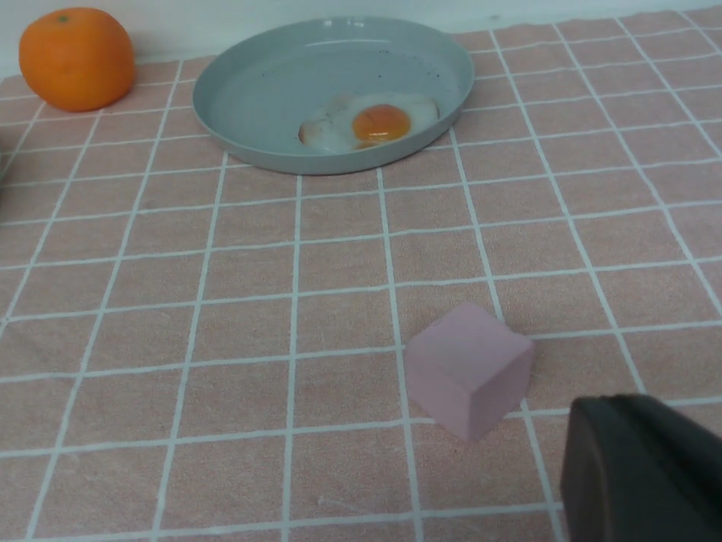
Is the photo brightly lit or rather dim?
The photo is rather dim, with soft, muted lighting.
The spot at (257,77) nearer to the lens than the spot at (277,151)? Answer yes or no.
No
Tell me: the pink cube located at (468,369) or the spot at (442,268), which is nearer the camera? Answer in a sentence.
In the depth comparison of the pink cube located at (468,369) and the spot at (442,268), the closer one is the pink cube located at (468,369).
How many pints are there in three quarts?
There are six pints in three quarts.
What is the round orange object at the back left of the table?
an orange fruit
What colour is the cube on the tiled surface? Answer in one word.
Pink
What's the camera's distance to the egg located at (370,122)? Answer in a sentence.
Judging by eye, the egg located at (370,122) is 0.434 m from the camera.
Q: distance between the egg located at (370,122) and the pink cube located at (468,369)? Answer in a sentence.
Taking depth into account, the egg located at (370,122) and the pink cube located at (468,369) are 0.231 m apart.
